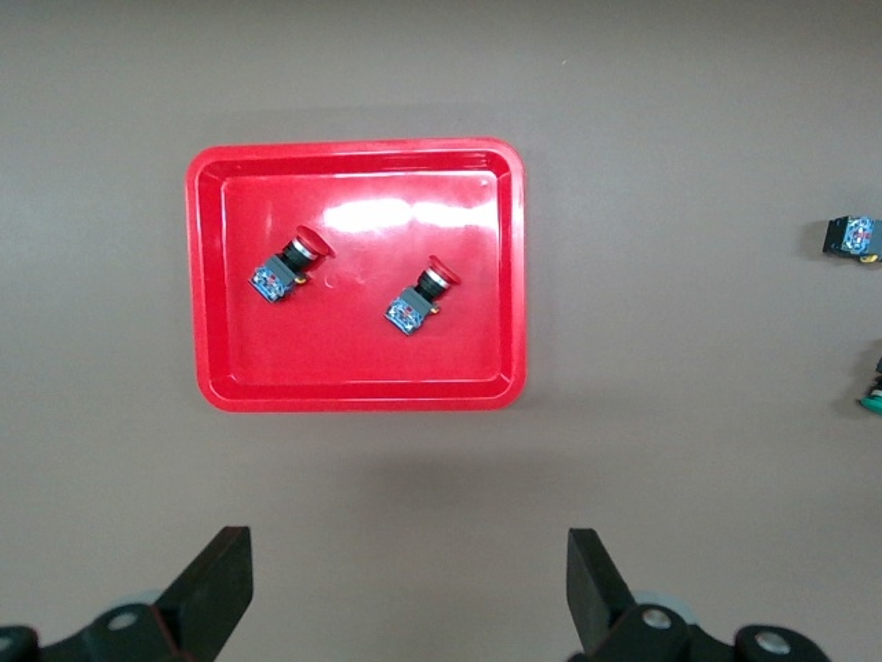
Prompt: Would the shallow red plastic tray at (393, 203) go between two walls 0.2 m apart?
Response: no

